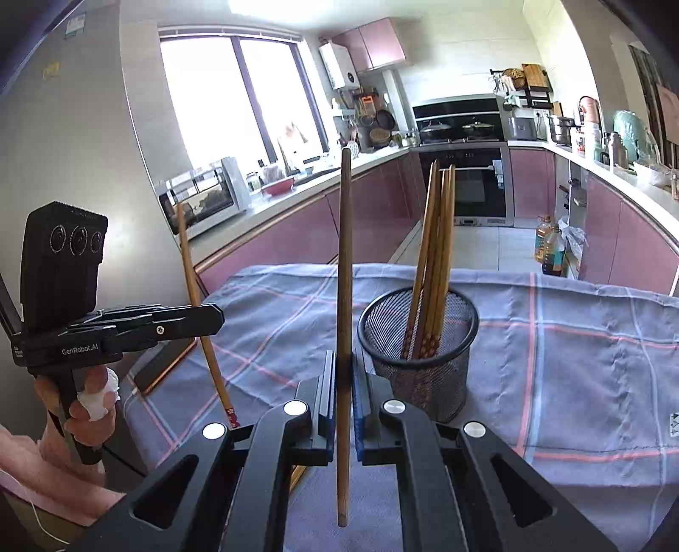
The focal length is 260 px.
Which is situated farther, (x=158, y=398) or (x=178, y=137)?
(x=178, y=137)

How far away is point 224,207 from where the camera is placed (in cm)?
91.6

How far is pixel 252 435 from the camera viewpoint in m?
0.067

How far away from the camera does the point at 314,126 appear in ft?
6.793

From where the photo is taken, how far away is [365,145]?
235.3 cm

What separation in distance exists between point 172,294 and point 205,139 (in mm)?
1228

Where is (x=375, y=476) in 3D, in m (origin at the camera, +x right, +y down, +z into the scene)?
(0.028, 0.148, 0.174)

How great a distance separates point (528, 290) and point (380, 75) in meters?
2.965

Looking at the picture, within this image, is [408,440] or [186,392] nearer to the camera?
[408,440]

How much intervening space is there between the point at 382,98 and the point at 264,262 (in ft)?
8.324

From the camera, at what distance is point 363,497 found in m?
0.160

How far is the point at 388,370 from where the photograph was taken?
0.168 m

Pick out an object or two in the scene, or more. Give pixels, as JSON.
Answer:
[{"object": "mesh cup", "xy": [418, 340]}]

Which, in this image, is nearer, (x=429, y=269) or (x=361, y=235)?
(x=429, y=269)

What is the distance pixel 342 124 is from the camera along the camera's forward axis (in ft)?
6.831

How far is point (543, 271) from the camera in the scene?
4.409 feet

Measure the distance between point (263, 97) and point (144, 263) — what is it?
1.797 m

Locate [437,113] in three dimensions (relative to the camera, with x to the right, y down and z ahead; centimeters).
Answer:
(96.4, -180.2, 201.7)
